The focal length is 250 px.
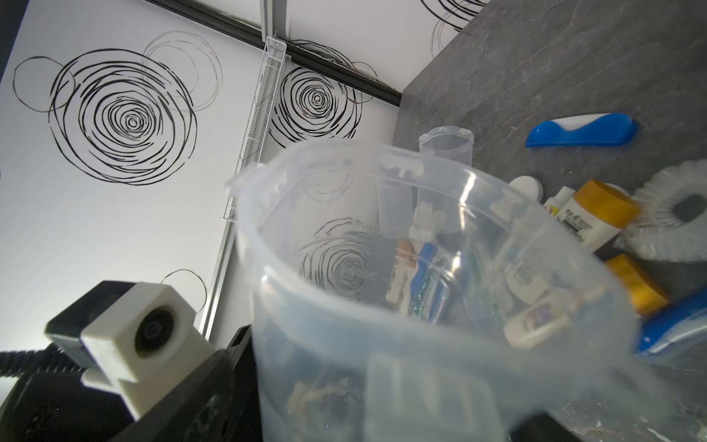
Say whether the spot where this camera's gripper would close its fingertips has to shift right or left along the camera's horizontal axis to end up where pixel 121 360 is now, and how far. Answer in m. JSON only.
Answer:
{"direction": "left", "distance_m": 0.092}

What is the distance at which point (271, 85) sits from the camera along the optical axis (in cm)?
68.8

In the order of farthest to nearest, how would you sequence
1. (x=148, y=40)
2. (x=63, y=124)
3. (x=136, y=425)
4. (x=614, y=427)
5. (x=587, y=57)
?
(x=148, y=40), (x=63, y=124), (x=587, y=57), (x=614, y=427), (x=136, y=425)

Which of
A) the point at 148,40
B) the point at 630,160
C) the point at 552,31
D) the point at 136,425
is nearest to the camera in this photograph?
the point at 136,425

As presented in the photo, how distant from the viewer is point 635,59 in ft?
0.745

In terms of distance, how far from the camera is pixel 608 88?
0.795 feet

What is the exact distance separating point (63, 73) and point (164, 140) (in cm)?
25.2

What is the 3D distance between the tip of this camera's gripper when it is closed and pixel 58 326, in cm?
12.0

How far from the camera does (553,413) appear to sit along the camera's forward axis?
224mm

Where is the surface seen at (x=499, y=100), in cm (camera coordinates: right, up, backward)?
(23.3, 16.8, -37.3)

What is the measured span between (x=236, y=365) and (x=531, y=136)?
37.3 cm

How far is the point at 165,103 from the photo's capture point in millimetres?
646

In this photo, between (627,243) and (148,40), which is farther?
(148,40)

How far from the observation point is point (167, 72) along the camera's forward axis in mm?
650

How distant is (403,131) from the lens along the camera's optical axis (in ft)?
2.246

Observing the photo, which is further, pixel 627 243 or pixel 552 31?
pixel 552 31

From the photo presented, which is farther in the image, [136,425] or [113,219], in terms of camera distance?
[113,219]

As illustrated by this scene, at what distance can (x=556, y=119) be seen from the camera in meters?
0.284

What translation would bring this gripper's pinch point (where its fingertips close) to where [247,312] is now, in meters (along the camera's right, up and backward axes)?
(-0.273, -0.188, -0.585)

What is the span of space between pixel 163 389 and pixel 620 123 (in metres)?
0.385

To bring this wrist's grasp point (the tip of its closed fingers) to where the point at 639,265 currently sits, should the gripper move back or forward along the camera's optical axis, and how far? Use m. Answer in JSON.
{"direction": "forward", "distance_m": 0.095}

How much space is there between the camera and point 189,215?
65.0cm

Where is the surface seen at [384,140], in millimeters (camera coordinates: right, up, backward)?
(125, 243, -812)

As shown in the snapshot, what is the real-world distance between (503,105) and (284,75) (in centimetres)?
60.8

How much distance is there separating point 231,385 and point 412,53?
764 millimetres

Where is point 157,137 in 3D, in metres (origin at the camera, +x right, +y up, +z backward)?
(-0.488, 0.197, -0.638)

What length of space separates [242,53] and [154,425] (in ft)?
2.754
